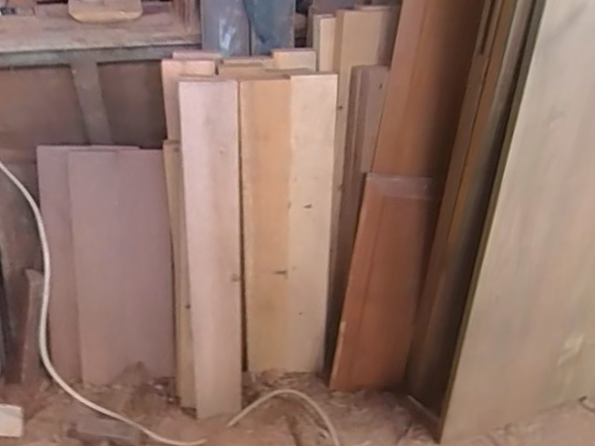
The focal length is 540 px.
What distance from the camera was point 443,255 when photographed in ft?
4.004

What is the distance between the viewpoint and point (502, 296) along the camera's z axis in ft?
3.830

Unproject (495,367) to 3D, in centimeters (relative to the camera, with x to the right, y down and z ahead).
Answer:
(45.0, 32.9, 123.3)

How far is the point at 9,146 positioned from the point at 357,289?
36.16 inches

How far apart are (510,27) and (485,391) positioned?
2.623 feet

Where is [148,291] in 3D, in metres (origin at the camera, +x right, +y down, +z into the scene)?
(-0.377, 0.173, 1.365)

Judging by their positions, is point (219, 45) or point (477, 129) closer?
point (477, 129)

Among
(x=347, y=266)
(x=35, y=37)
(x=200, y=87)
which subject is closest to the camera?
(x=200, y=87)

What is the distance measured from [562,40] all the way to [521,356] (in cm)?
71.2

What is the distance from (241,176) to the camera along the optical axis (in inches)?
44.58

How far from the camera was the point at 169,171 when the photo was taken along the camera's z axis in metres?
1.165

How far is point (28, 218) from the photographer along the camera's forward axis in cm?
131.3

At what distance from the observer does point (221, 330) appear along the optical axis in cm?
121.3

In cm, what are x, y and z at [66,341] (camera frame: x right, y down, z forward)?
(-56.4, 29.1, 132.3)

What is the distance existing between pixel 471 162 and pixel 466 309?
33.3 cm

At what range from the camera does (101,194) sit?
128.9 centimetres

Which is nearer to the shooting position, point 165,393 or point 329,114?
point 329,114

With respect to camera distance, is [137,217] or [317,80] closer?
[317,80]

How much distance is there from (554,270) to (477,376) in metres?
0.297

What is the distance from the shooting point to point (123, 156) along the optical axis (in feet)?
4.124

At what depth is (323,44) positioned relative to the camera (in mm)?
1171

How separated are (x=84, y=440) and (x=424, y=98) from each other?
1.084m

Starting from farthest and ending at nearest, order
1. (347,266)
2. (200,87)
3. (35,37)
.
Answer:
(347,266)
(35,37)
(200,87)
